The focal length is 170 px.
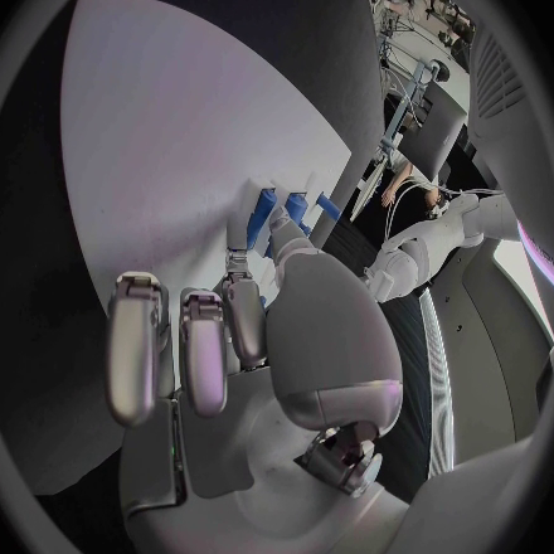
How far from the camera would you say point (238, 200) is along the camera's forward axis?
12.3cm

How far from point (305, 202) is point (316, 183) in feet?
0.245

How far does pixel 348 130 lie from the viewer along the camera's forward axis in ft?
0.722

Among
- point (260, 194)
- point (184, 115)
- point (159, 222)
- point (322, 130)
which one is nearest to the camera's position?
point (184, 115)

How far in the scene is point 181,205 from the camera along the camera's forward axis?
0.084 m

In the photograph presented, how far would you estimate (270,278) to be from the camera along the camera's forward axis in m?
0.318

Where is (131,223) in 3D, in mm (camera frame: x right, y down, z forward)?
(-71, -21, 62)

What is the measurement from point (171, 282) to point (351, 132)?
1.050 ft

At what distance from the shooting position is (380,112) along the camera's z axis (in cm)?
30.5

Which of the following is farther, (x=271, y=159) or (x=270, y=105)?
(x=271, y=159)

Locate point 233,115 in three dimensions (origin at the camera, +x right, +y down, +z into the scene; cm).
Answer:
(-2.3, -7.2, 7.5)

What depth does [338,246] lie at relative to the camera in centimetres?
209.0

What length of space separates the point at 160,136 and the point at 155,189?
0.021 metres

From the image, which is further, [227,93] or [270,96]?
[270,96]

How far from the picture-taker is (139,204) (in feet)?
0.200

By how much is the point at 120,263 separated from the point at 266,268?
0.218 m

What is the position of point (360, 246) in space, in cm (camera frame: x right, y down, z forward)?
(120.9, -34.7, 227.0)

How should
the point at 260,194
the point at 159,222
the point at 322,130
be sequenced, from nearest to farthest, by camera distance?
the point at 159,222, the point at 260,194, the point at 322,130

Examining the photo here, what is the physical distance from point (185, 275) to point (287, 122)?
12.5 centimetres

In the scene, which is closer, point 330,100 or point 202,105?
point 202,105

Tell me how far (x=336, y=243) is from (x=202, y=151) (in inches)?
87.10

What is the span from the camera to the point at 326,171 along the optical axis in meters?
0.235

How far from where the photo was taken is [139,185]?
56 mm
